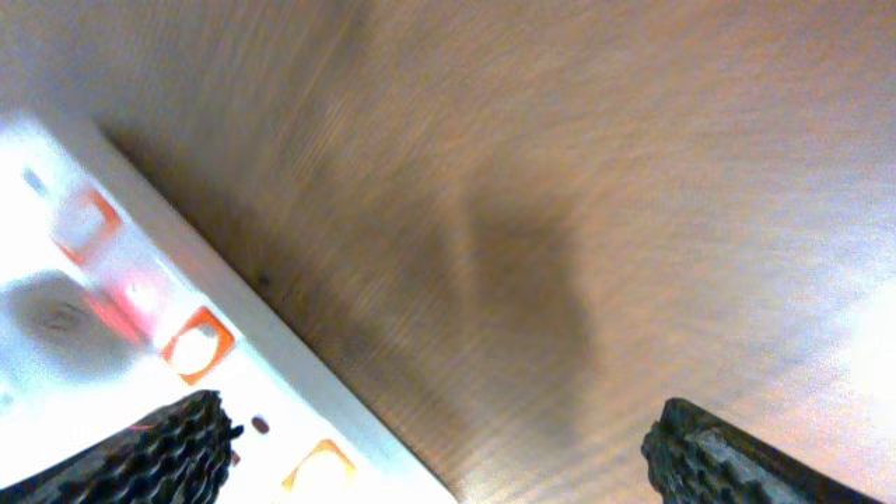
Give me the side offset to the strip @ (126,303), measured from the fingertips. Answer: left 9.8 cm
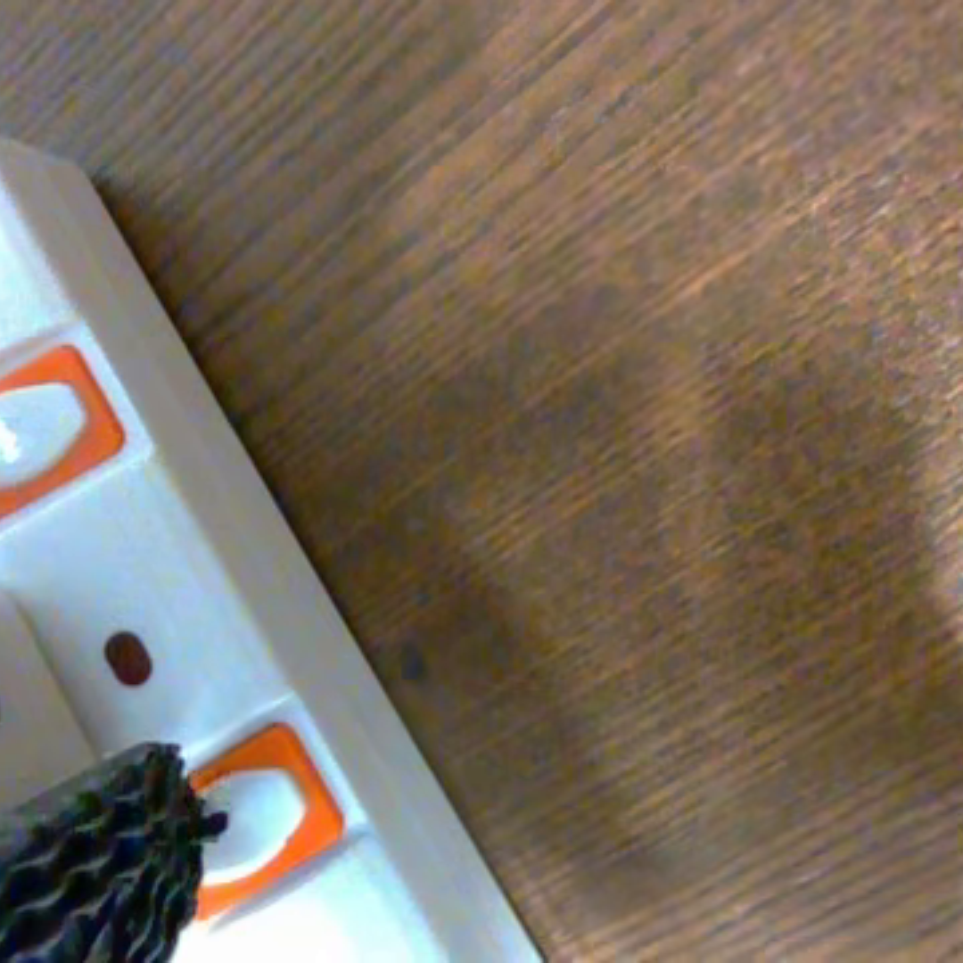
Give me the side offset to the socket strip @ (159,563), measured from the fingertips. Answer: left 5.4 cm
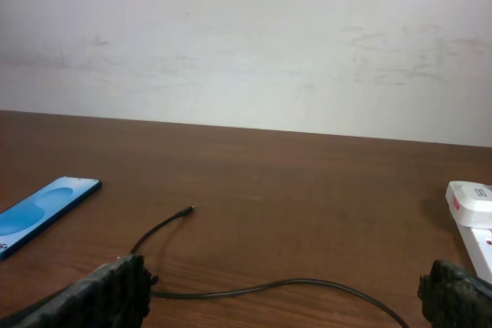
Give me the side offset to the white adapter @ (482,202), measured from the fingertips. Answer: right 20.9 cm
